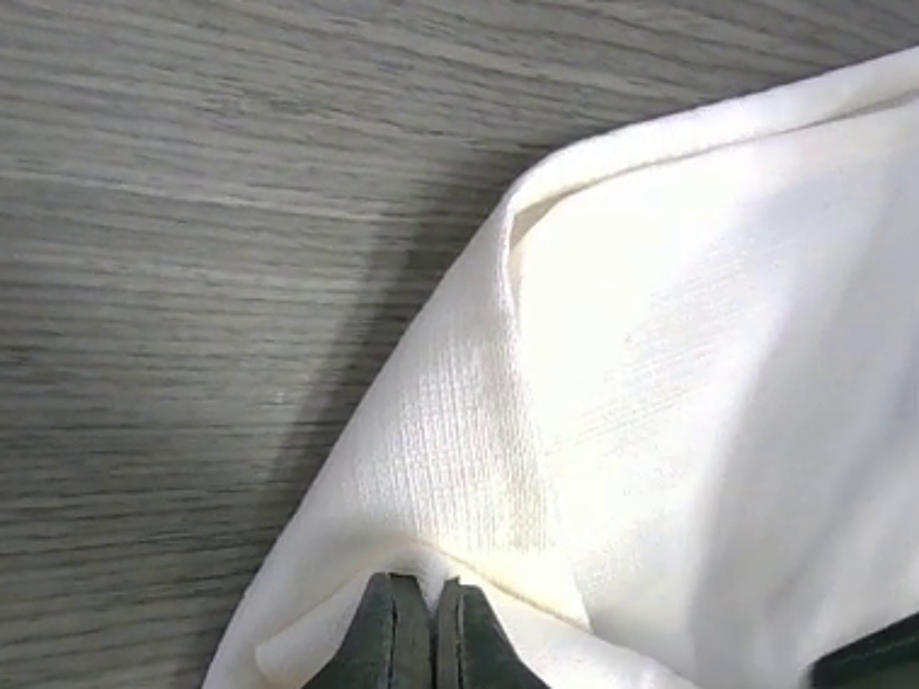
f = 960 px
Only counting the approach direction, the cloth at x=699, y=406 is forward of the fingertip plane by 58 millimeters.
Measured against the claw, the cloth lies right.
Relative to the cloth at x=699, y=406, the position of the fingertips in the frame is lower.
